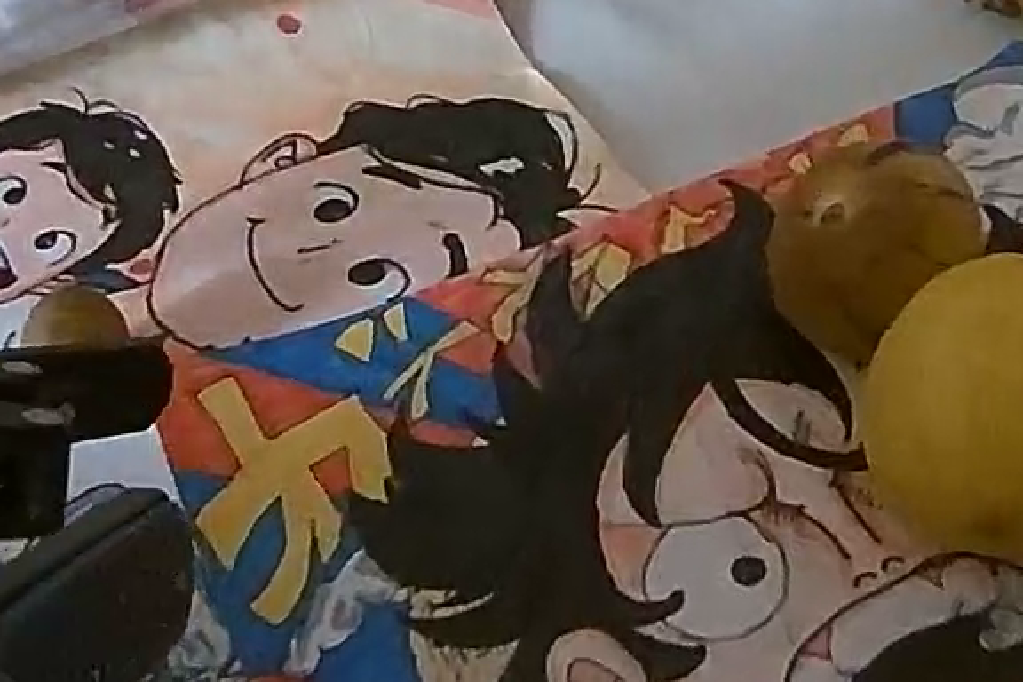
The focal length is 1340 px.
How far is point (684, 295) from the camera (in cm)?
31.4
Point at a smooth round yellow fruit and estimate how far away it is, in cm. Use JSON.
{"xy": [1006, 400], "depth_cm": 23.1}
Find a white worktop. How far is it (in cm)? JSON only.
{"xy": [713, 25], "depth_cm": 40.1}
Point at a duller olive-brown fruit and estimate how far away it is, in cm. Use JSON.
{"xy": [869, 265], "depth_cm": 27.5}
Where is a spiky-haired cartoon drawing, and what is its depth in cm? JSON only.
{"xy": [604, 556], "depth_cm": 26.1}
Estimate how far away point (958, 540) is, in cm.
24.2
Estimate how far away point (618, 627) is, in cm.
24.8
